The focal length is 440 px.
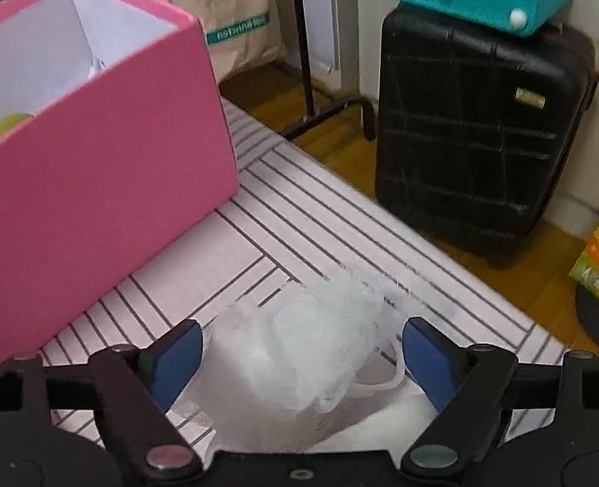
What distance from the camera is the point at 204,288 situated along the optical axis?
0.22 meters

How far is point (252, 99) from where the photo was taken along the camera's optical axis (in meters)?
1.41

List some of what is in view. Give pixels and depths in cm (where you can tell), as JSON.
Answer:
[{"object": "open pink box", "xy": [36, 195], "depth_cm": 15.9}, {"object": "mesh puff", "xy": [306, 345]}, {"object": "black suitcase", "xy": [479, 135], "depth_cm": 69.7}]

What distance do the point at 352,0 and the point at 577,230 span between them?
87.8 cm

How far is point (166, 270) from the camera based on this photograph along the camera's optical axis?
0.23 meters

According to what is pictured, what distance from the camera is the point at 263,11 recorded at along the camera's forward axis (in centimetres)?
110.9

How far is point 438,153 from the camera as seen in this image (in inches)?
30.92

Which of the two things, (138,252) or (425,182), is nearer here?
(138,252)

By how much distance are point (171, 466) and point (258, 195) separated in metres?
0.21

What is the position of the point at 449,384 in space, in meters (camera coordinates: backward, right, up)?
(-0.097, 0.035, -0.033)

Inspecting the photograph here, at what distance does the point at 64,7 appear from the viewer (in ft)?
0.92

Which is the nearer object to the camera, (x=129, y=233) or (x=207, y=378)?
(x=207, y=378)

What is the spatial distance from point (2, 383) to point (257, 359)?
0.246 ft

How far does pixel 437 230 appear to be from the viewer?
93.0cm

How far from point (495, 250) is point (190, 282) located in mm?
782

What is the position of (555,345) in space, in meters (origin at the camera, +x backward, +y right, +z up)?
(-0.188, 0.124, -0.050)

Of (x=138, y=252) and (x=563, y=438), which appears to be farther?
(x=138, y=252)

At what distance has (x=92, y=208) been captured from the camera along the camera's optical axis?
0.18 metres
